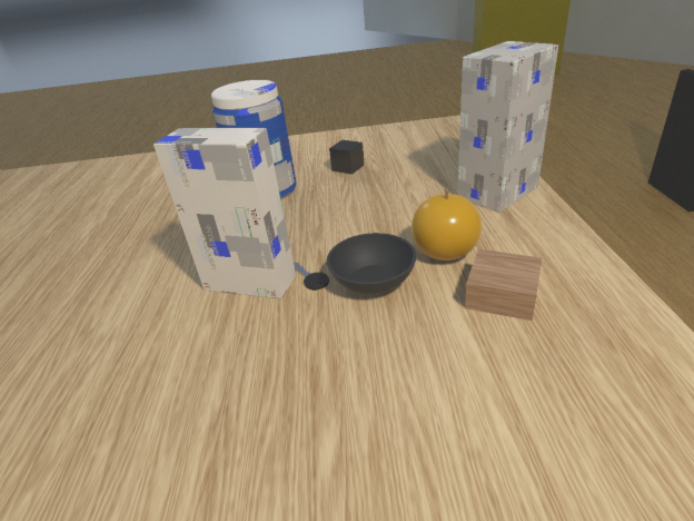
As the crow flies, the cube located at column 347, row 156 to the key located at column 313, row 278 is 262 mm.
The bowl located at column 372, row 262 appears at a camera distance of 486 mm.
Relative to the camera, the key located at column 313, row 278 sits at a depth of 476 mm.
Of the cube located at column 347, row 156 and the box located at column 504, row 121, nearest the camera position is the box.
